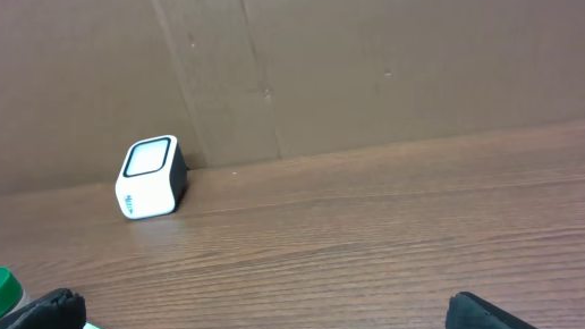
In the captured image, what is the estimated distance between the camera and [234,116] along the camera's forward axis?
64.2cm

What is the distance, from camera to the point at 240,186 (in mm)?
590

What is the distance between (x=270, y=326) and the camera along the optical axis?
32.2 centimetres

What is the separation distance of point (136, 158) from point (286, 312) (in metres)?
0.384

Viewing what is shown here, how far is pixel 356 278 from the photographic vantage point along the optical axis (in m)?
0.353

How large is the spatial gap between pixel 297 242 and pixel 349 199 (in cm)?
10.3

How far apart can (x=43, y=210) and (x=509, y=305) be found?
76.4 centimetres

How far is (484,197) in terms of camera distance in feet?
1.396

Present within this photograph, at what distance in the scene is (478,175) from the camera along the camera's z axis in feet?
1.549

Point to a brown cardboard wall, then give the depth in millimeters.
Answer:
(389,50), 552 millimeters

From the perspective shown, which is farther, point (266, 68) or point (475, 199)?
point (266, 68)

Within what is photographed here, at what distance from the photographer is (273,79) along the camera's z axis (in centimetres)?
60.0

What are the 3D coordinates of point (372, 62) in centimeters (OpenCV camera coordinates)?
(11.9, -15.2, 56.4)

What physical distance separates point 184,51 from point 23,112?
40.6cm

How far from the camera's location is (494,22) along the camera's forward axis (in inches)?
20.30

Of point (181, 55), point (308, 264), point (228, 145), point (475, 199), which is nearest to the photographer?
point (308, 264)

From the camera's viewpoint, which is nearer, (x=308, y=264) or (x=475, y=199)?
(x=308, y=264)

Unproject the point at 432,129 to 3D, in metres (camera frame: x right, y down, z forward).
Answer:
(0.220, -0.054, 0.594)
